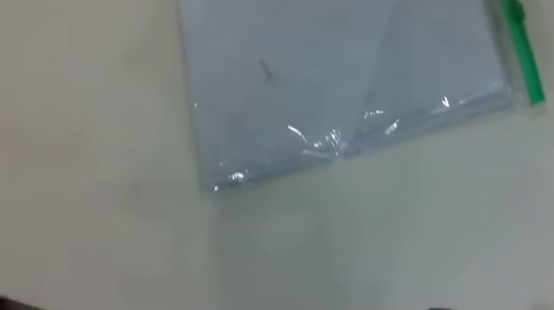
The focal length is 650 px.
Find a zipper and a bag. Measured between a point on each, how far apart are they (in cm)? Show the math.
Zipper: at (510, 13), depth ≈ 41.1 cm
Bag: at (331, 34), depth ≈ 44.9 cm
Gap across the image ≈ 11.3 cm
Depth gap = 44.9 - 41.1 = 3.8 cm
Distance = sqrt(gap across the image^2 + depth gap^2) = sqrt(11.3^2 + 3.8^2) = 11.9 cm
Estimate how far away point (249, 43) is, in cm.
46.7
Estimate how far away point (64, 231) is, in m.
0.487
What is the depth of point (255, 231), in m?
0.441
